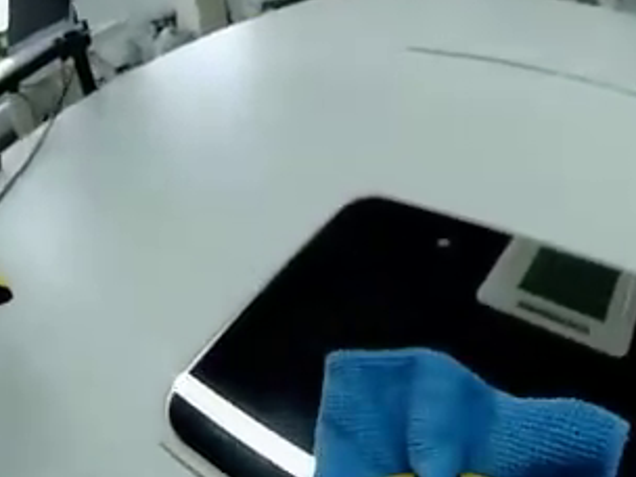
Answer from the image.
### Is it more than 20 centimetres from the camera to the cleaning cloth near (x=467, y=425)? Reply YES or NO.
NO

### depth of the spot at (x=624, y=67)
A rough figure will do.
40 centimetres, roughly.

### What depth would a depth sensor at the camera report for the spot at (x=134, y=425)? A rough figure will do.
Around 16 centimetres.

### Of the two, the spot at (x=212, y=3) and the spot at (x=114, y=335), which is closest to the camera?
Going with the spot at (x=114, y=335).

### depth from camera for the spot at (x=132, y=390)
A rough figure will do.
It's 18 centimetres away.

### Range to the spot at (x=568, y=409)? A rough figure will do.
I'd estimate 9 centimetres.

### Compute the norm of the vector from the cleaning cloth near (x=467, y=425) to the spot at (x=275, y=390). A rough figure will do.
My estimate is 8 centimetres.

